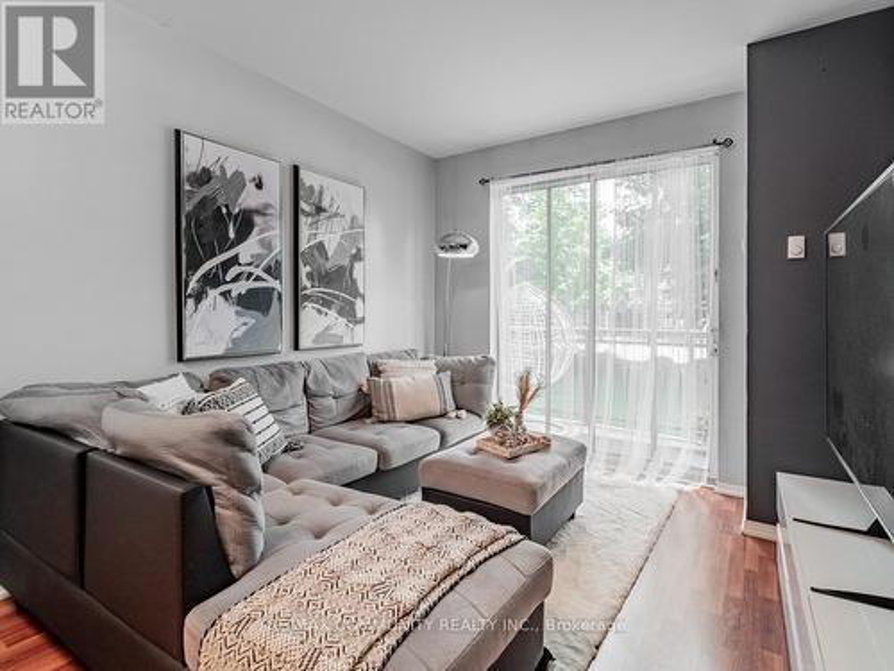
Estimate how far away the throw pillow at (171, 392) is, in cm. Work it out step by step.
Endpoints: (148, 402), (185, 374)
True size ≈ 20.3 cm
Size in pixels = √((185 − 148)² + (402 − 374)²) = 46 px
Focal length ≈ 480 px
Depth = focal length × true size / size in pixels = 480 × 20.3 / 46 = 211.8 cm
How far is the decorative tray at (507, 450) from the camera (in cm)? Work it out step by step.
Endpoints: (475, 448), (550, 445)
True size ≈ 37.3 cm
Size in pixels = √((550 − 475)² + (448 − 445)²) = 75 px
Depth = focal length × true size / size in pixels = 480 × 37.3 / 75 = 238.7 cm
